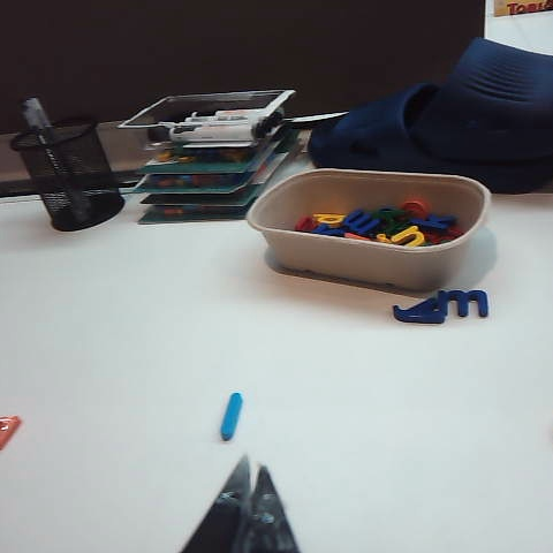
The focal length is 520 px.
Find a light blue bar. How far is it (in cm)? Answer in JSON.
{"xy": [230, 416], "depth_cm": 31.5}
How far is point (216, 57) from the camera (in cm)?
66.9
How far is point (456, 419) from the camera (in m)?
0.293
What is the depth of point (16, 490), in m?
0.304
